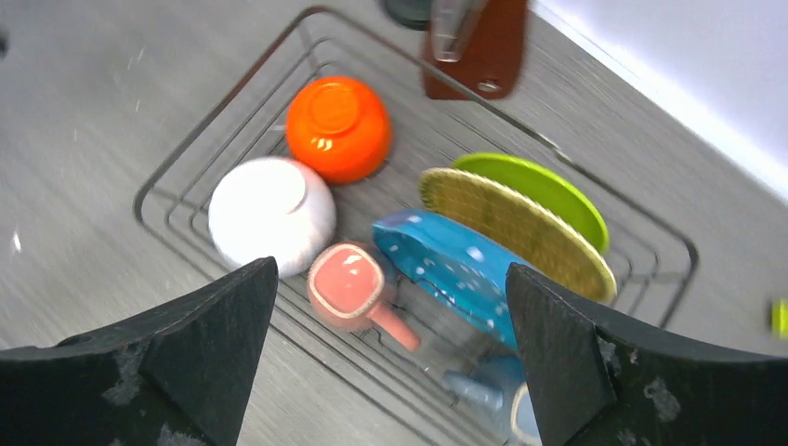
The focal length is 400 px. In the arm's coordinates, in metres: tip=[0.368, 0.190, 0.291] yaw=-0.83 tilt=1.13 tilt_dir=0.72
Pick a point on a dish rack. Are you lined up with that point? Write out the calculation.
Dish rack: pixel (326, 45)
Where the gripper would land if lowered straight down: (382, 298)
Gap right in the picture: about -0.068 m
Gap up in the picture: about 0.303 m
Picture right, in the arm's axes = (cos(yaw), sin(yaw)) = (cos(-0.83), sin(-0.83)) = (0.675, -0.738)
Picture up, in the arm's axes = (-sin(yaw), cos(yaw)) = (0.738, 0.675)
Move = gap right * picture right + gap up * picture up = -0.068 * (0.675, -0.738) + 0.303 * (0.738, 0.675) = (0.178, 0.255) m
New position = tip + move = (0.368, 0.190) + (0.178, 0.255) = (0.546, 0.445) m
Distance to move = sqrt(0.178^2 + 0.255^2) = 0.311 m
Lined up (within 0.02 m)? 0.311 >= 0.02, so no
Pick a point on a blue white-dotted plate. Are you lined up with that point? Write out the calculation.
Blue white-dotted plate: pixel (447, 257)
Where the gripper would land if lowered straight down: (382, 298)
Gap right in the picture: about 0.042 m
Gap up in the picture: about 0.024 m
Picture right, in the arm's axes = (cos(yaw), sin(yaw)) = (cos(-0.83), sin(-0.83)) = (0.675, -0.738)
Picture up, in the arm's axes = (-sin(yaw), cos(yaw)) = (0.738, 0.675)
Move = gap right * picture right + gap up * picture up = 0.042 * (0.675, -0.738) + 0.024 * (0.738, 0.675) = (0.046, -0.015) m
New position = tip + move = (0.368, 0.190) + (0.046, -0.015) = (0.414, 0.175) m
Distance to move = sqrt(0.046^2 + (-0.015)^2) = 0.048 m
Lined up (within 0.02 m)? 0.048 >= 0.02, so no
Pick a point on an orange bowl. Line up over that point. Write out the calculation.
Orange bowl: pixel (337, 125)
Where the gripper would land if lowered straight down: (382, 298)
Gap right in the picture: about -0.042 m
Gap up in the picture: about 0.157 m
Picture right, in the arm's axes = (cos(yaw), sin(yaw)) = (cos(-0.83), sin(-0.83)) = (0.675, -0.738)
Picture up, in the arm's axes = (-sin(yaw), cos(yaw)) = (0.738, 0.675)
Move = gap right * picture right + gap up * picture up = -0.042 * (0.675, -0.738) + 0.157 * (0.738, 0.675) = (0.088, 0.137) m
New position = tip + move = (0.368, 0.190) + (0.088, 0.137) = (0.456, 0.327) m
Distance to move = sqrt(0.088^2 + 0.137^2) = 0.163 m
Lined up before the move (within 0.02 m)? 0.163 >= 0.02, so no
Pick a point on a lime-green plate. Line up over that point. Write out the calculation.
Lime-green plate: pixel (507, 169)
Where the gripper would land if lowered straight down: (382, 298)
Gap right in the picture: about 0.102 m
Gap up in the picture: about 0.106 m
Picture right, in the arm's axes = (cos(yaw), sin(yaw)) = (cos(-0.83), sin(-0.83)) = (0.675, -0.738)
Picture up, in the arm's axes = (-sin(yaw), cos(yaw)) = (0.738, 0.675)
Move = gap right * picture right + gap up * picture up = 0.102 * (0.675, -0.738) + 0.106 * (0.738, 0.675) = (0.147, -0.004) m
New position = tip + move = (0.368, 0.190) + (0.147, -0.004) = (0.515, 0.186) m
Distance to move = sqrt(0.147^2 + (-0.004)^2) = 0.147 m
Lined up before the move (within 0.02 m)? 0.147 >= 0.02, so no
